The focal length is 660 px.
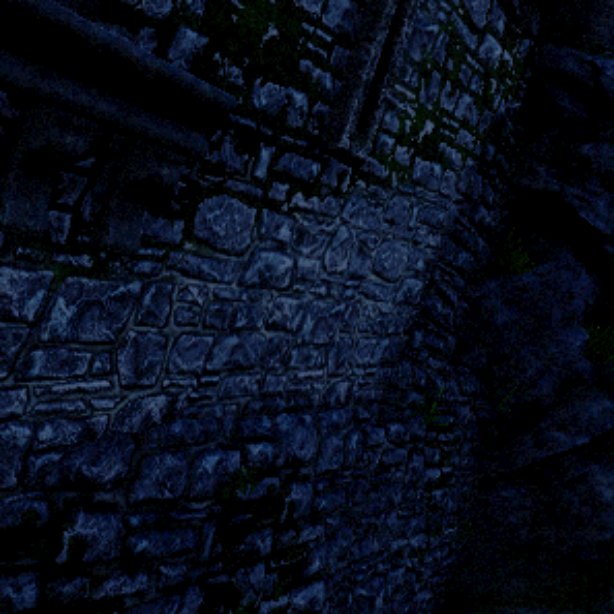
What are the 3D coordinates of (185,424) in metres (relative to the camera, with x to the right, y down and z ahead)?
(-1.21, 1.09, 6.48)

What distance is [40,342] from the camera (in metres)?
4.77

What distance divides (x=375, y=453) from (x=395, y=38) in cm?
569

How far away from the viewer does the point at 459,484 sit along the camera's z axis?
493 inches

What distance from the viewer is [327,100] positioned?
21.7ft

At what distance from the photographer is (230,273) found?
6322mm

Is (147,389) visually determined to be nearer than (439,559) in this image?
Yes

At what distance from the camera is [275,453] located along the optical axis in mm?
7638

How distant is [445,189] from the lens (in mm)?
9673

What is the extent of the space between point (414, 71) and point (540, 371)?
6439 millimetres

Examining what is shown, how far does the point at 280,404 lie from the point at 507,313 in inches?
217

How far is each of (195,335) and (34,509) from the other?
6.45 feet

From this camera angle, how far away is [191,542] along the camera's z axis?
21.5 ft

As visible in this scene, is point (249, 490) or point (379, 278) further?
point (379, 278)

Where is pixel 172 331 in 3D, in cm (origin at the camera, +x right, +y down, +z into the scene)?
(-123, 20, 594)

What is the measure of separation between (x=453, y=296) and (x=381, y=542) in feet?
12.4

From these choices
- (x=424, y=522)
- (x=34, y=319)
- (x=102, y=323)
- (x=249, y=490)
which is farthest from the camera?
(x=424, y=522)

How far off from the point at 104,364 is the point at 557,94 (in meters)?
9.05

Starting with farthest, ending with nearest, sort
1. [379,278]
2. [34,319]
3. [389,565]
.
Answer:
[389,565] → [379,278] → [34,319]

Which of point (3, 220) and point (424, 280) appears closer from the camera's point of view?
point (3, 220)

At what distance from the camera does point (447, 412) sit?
11.4m

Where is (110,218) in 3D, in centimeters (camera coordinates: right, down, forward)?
(-144, -65, 463)

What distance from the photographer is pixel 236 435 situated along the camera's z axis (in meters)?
7.18
